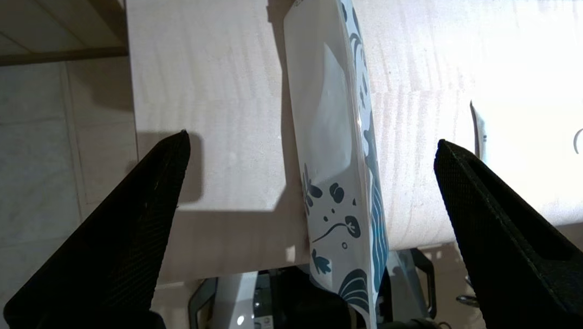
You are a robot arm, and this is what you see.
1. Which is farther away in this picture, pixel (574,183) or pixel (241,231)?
pixel (574,183)
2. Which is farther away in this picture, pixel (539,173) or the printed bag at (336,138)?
pixel (539,173)
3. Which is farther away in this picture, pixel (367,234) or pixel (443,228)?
pixel (443,228)
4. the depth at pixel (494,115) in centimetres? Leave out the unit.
28.4
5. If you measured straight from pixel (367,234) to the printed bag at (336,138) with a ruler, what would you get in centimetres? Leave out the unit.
5.1
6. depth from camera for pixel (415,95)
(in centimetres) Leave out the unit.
26.8
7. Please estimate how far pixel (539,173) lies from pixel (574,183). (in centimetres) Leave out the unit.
3.9
